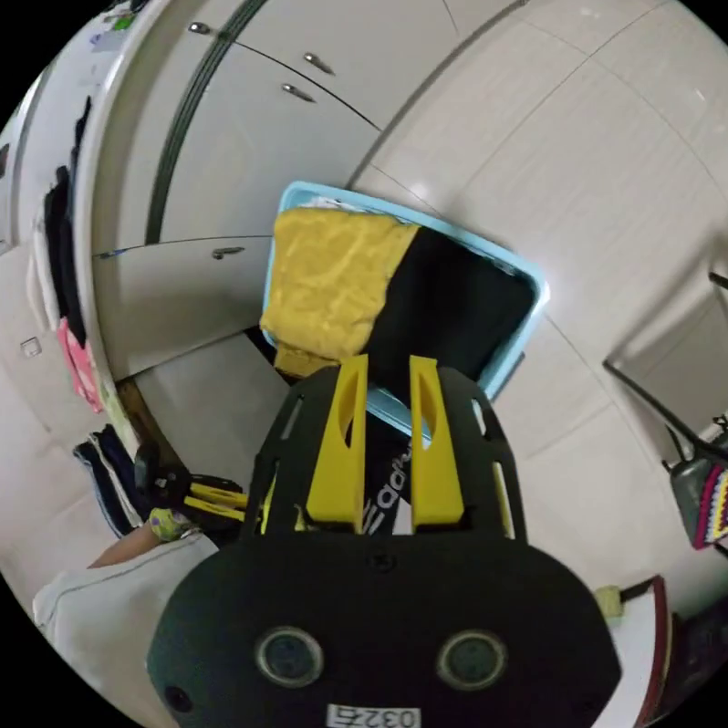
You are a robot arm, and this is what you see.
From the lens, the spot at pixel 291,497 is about 2.5 inches away.
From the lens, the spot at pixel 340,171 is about 20.0 inches away.
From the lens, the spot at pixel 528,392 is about 23.3 inches away.
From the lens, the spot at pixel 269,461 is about 2.9 inches away.
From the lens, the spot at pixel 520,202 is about 17.3 inches away.
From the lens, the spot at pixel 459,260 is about 12.7 inches away.
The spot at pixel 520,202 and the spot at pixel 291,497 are 25.9 inches apart.
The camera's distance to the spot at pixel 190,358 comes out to 24.1 inches.
